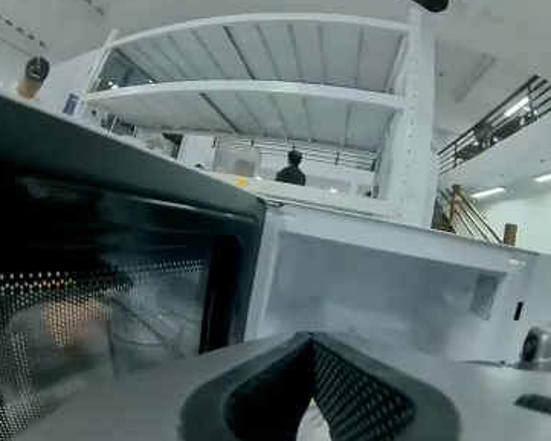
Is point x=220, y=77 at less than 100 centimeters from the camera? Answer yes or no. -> no
